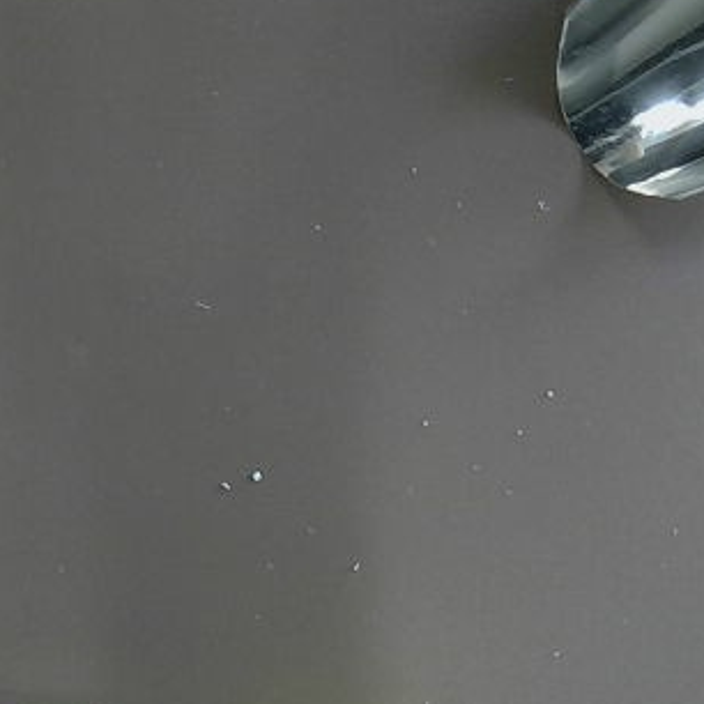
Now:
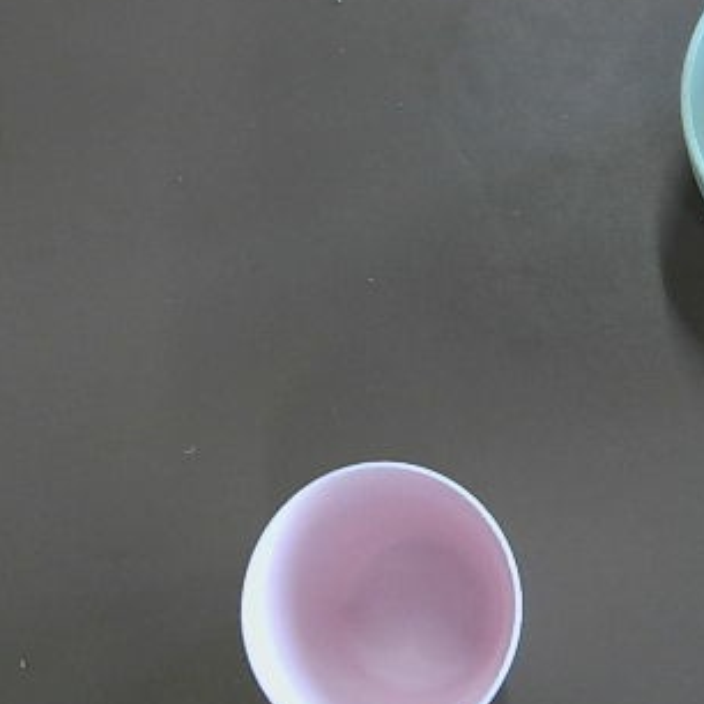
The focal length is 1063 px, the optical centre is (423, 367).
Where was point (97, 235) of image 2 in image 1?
out of view
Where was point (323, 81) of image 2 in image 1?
out of view
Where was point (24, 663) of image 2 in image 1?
out of view
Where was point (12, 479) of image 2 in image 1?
out of view
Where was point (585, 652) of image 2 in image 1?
out of view
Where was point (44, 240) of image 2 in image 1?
out of view
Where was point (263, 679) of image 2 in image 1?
out of view
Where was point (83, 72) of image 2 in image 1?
out of view
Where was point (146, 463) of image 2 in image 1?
out of view
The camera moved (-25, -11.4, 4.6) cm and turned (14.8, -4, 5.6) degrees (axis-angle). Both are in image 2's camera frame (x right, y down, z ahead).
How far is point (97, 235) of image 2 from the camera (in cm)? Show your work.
Same point in image 1: out of view, so can't triangulate
Depth: about 41.2 cm
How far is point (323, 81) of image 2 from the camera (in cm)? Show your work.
Same point in image 1: out of view, so can't triangulate
Depth: about 41.5 cm
